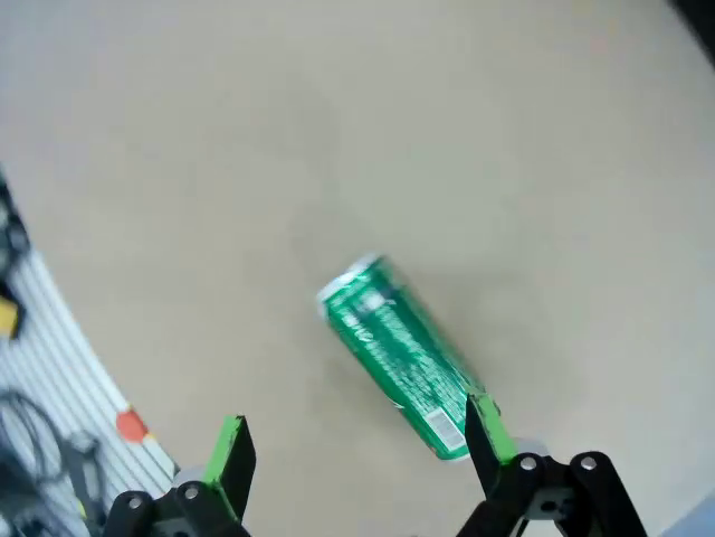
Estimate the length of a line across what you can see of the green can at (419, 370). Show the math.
Real size ≈ 4.8 cm
Edges: (387, 395), (452, 346)
Apparent size = √((452 − 387)² + (395 − 346)²) = 81 px
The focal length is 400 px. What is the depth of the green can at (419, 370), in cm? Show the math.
Distance from the camera = focal length × real size / apparent size = 400 × 4.8 / 81 = 23.7 cm
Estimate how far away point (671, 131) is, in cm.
23.2
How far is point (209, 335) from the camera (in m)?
0.287
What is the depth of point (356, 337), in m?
0.224
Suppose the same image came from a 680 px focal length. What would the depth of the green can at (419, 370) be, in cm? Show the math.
Distance from the camera = focal length × real size / apparent size = 680 × 4.8 / 81 = 40.3 cm
